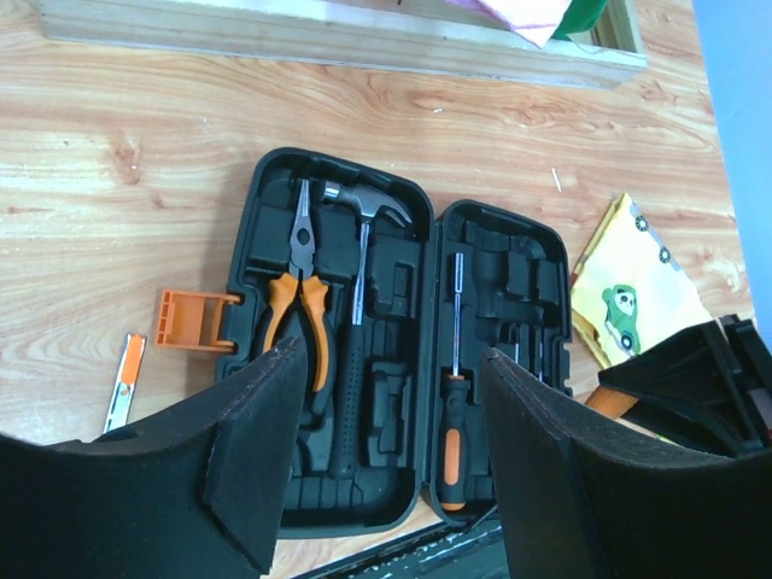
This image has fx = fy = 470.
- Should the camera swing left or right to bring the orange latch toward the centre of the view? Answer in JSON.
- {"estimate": "left"}
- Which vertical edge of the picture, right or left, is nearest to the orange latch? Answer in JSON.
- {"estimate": "left"}
